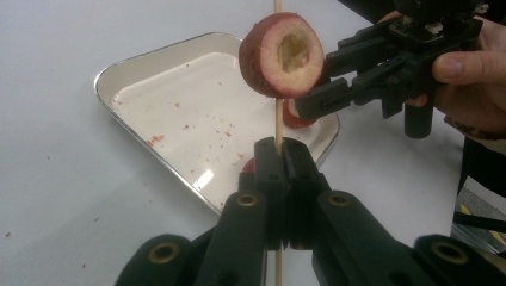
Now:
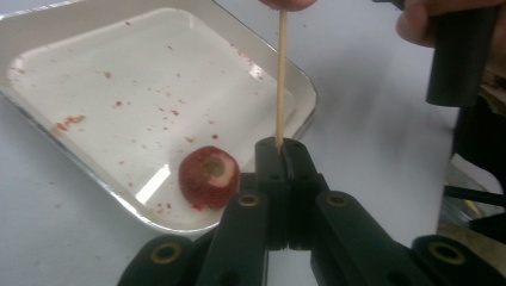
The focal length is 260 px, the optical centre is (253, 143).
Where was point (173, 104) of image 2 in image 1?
[226, 127]
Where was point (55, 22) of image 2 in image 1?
[142, 66]
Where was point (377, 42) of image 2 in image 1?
hidden
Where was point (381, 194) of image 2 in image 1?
[397, 206]
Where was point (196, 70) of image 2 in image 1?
[241, 101]
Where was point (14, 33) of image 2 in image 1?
[117, 76]
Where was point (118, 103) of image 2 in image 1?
[186, 126]
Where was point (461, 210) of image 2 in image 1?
[486, 242]
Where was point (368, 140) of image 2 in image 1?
[383, 159]
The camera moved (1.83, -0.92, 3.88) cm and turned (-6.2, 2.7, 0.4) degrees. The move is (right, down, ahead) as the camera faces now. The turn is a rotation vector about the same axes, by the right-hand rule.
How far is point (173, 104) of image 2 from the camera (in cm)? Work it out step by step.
In image 1: (226, 127)
Lens distortion: small
Without the rotation = (226, 127) rotated by (6.2, -2.7, -0.4) degrees = (213, 99)
Parallax in x = 213 - 173 = 40 px
Pixels from centre = 213 - 253 = -40 px
Depth = (focal length × move right - pixels from centre × move ahead) / parallax = (260 × 1.83 - (-40) × 3.88) / 40 = (475.8 - (-155.2)) / 40 = 631 / 40 = 15.8 cm
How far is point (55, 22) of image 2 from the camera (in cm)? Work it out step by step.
In image 1: (142, 66)
Lens distortion: small
Without the rotation = (142, 66) rotated by (6.2, -2.7, -0.4) degrees = (122, 33)
Parallax in x = 122 - 55 = 67 px
Pixels from centre = 122 - 253 = -131 px
Depth = (focal length × move right - pixels from centre × move ahead) / parallax = (260 × 1.83 - (-131) × 3.88) / 67 = (475.8 - (-508.28)) / 67 = 984.08 / 67 = 14.7 cm
